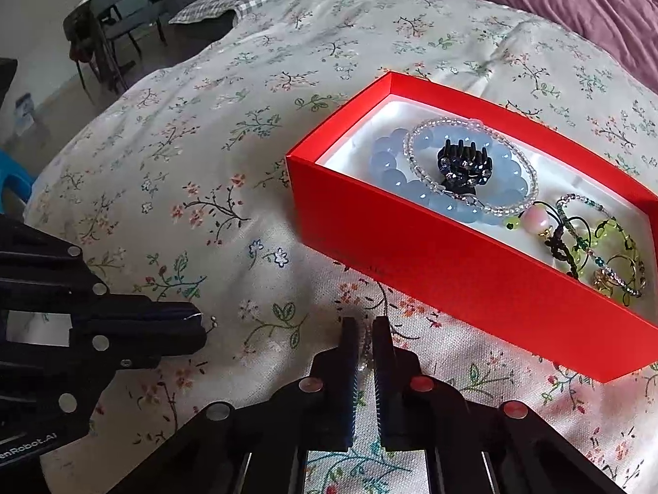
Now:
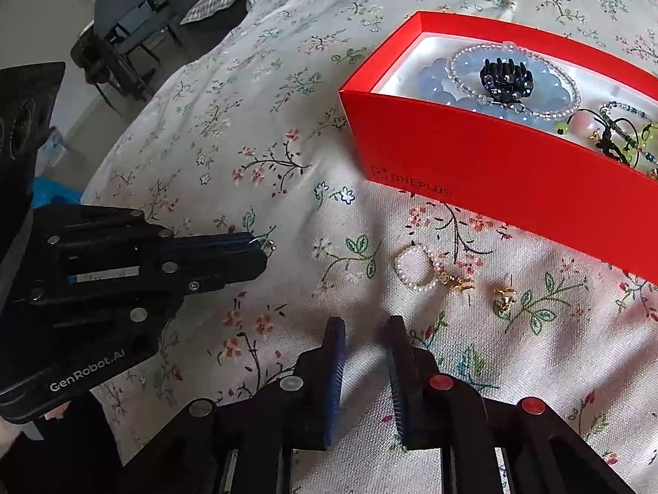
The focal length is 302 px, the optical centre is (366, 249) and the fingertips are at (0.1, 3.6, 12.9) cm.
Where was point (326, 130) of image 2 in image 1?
[271, 183]
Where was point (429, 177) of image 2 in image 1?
[365, 257]
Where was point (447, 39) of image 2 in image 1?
[413, 106]
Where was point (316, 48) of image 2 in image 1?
[283, 86]
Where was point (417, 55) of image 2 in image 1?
[379, 118]
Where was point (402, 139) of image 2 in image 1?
[341, 217]
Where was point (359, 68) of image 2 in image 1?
[313, 131]
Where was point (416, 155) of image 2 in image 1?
[354, 235]
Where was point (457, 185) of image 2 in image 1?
[391, 268]
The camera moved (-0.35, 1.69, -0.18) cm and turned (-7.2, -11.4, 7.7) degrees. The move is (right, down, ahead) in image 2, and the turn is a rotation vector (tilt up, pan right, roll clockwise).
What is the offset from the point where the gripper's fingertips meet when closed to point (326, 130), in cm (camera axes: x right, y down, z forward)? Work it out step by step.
Match in image 1: (271, 183)
Lens distortion: too large to triangulate
Estimated depth ≈ 17.0 cm
Right of the camera ≈ -2.4 cm
Down from the camera ≈ -7.1 cm
From the fingertips = (right, down, depth) - fingertips = (-2.4, -7.1, 17.0) - (0.1, 3.6, 12.9) = (-2.5, -10.7, 4.1) cm
Would closing now pinch that exact spot? no
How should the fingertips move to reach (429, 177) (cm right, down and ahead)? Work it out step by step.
Match in image 1: (365, 257)
Lens distortion: small
Corrected for the turn = (365, 257) rotated by (7.2, 11.4, -7.7) degrees = (424, 215)
Parallax in y = 215 - 177 = 38 px
Pixels from centre = 215 - 249 = -34 px
Depth = (focal length × move down - pixels from centre × move ahead) / parallax = (302 × 1.69 - (-34) × (-0.18)) / 38 = (510.38 - 6.12) / 38 = 504.26 / 38 = 13.3 cm
Right of the camera ≈ 2.9 cm
Down from the camera ≈ -3.3 cm
From the fingertips = (right, down, depth) - fingertips = (2.9, -3.3, 13.3) - (0.1, 3.6, 12.9) = (2.8, -6.9, 0.4) cm
Would closing now pinch that exact spot? no
